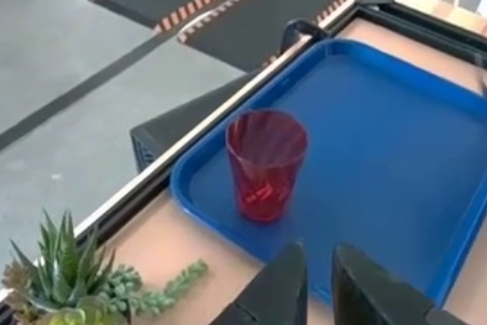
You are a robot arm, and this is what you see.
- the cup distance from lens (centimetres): 55.8
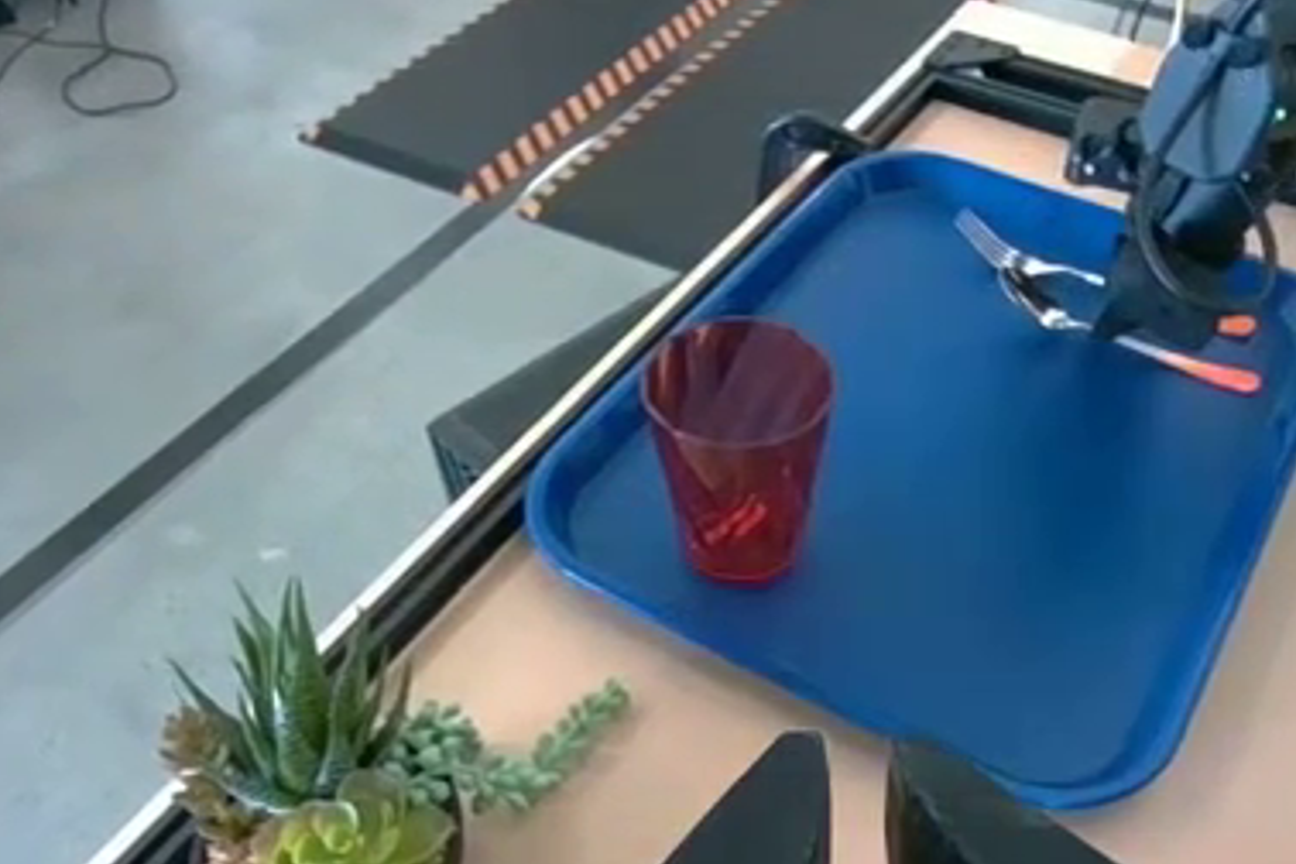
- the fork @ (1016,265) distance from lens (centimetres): 76.4
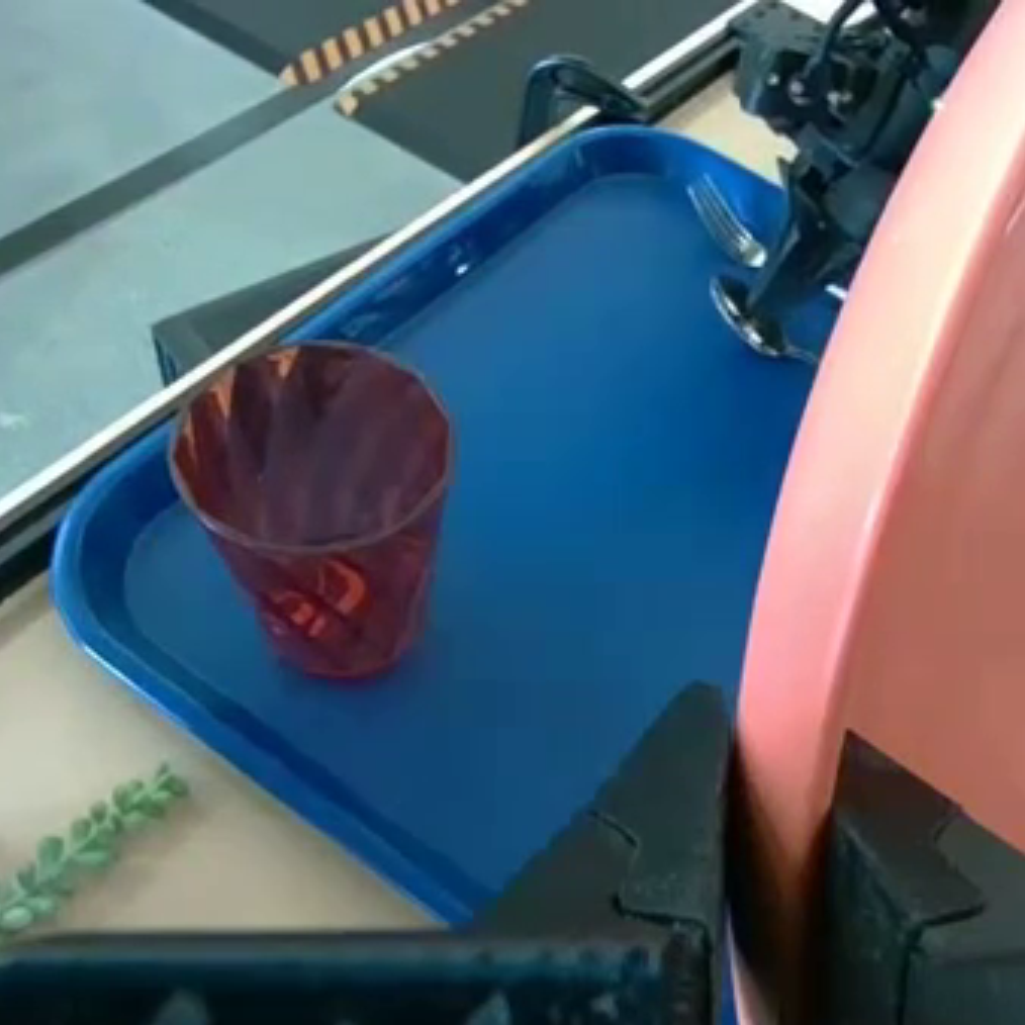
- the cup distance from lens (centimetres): 37.8
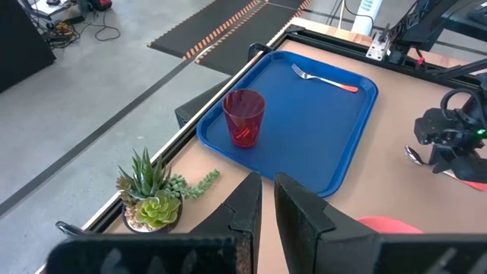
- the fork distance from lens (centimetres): 78.3
